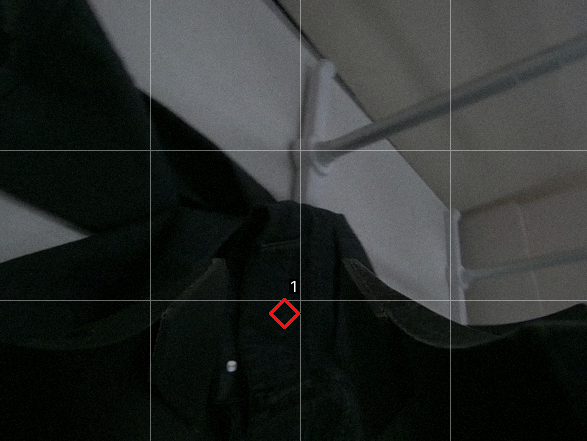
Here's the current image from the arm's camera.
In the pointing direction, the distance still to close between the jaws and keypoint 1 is 2.4 in.
